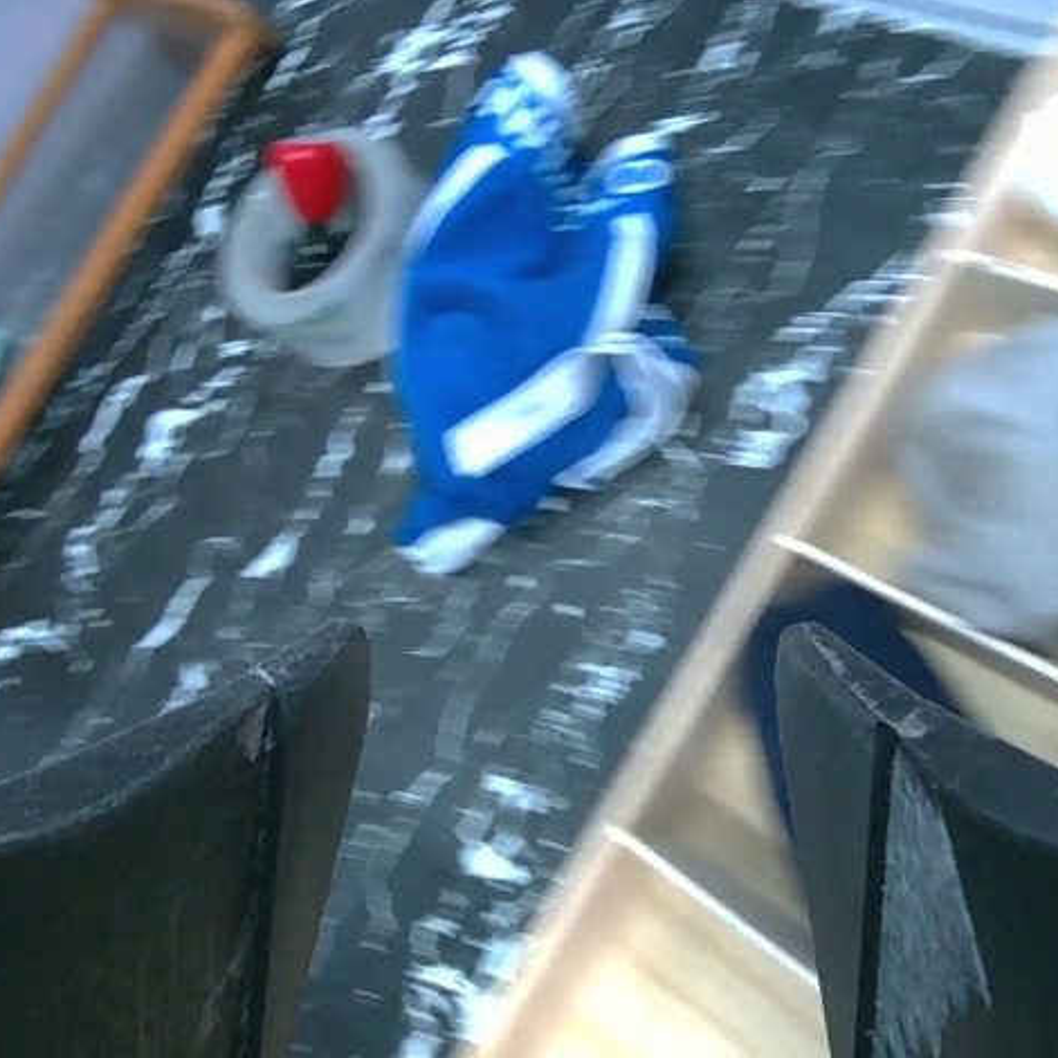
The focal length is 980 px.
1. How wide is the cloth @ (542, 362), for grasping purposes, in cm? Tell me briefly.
My estimate is 11.2 centimetres.
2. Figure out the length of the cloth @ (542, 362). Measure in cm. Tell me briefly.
Best guess, 19.3 centimetres.
